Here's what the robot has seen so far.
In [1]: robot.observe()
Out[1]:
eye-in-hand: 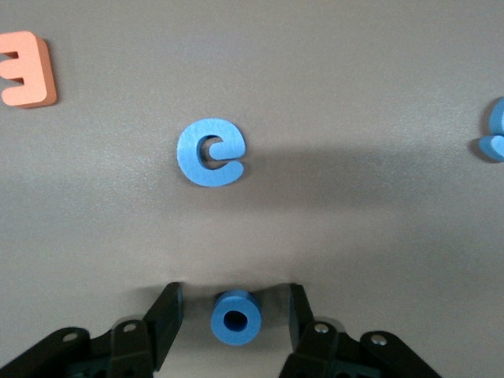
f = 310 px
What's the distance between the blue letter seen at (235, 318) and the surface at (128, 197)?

8.1 cm.

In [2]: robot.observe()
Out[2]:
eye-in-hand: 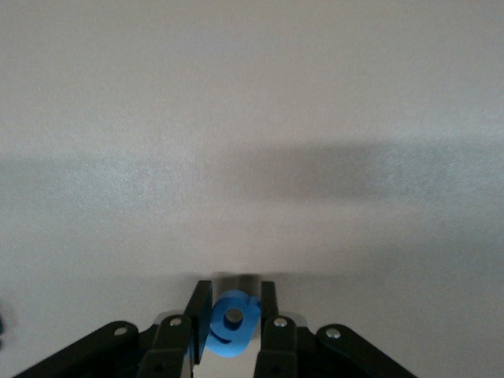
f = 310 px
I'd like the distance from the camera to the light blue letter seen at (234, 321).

16.0 cm.

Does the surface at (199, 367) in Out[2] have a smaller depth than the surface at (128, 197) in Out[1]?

No.

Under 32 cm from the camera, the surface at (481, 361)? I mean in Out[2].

Yes.

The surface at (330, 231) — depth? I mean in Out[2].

16.5 cm.

